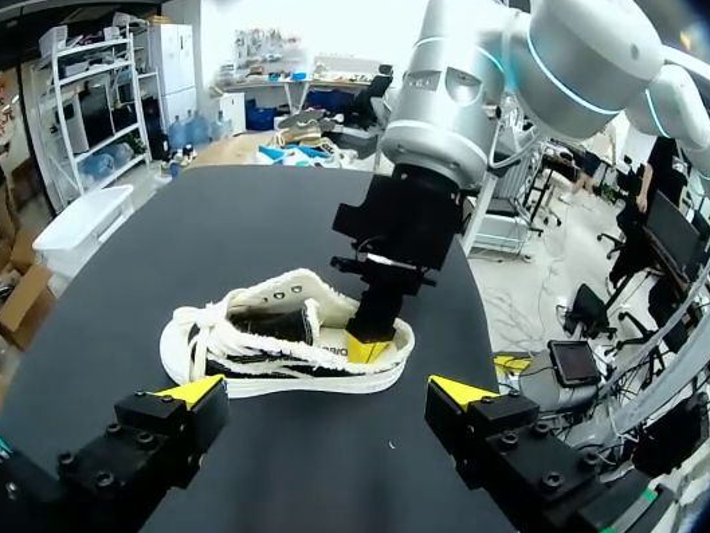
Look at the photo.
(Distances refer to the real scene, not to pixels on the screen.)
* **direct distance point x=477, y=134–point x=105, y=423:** 46.3 centimeters
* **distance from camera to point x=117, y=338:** 26.5 centimeters
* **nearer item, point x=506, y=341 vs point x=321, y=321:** Point x=321, y=321
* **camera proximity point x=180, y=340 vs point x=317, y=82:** Point x=180, y=340
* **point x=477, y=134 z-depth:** 19.9 centimeters
